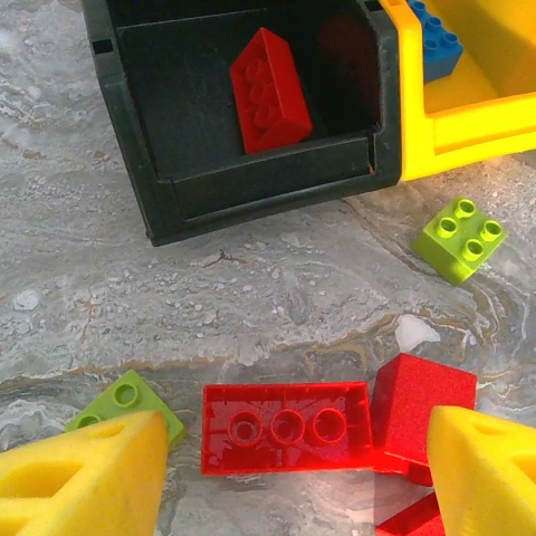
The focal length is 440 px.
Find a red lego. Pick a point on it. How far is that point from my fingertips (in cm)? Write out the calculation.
Where the fingertips would meet: pixel (295, 433), depth ≈ 9.3 cm
Red lego: pixel (269, 89), depth ≈ 22.3 cm
Forward = object depth - fingertip depth = 22.3 - 9.3 = 13.0 cm
Right of the fingertips ≈ -1.1 cm
Down from the fingertips ≈ -12.6 cm
Distance = √(forward² + right² + down²) = √(13.0² + (-1.1)² + (-12.6)²) = 18.1 cm
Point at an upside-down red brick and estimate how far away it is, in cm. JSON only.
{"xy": [284, 427], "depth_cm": 16.9}
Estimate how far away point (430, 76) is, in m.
0.274
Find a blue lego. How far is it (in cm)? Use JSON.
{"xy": [434, 39], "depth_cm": 26.8}
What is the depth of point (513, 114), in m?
0.220
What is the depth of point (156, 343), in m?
0.195
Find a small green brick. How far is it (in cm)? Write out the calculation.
Location: (460, 238)
Edge pixels: (433, 268), (483, 213)
Size in pixels = √((483 - 433)² + (268 - 213)²) = 74 px
Real size ≈ 3.6 cm
Depth = focal length × real size / size in pixels = 440 × 3.6 / 74 = 21.4 cm
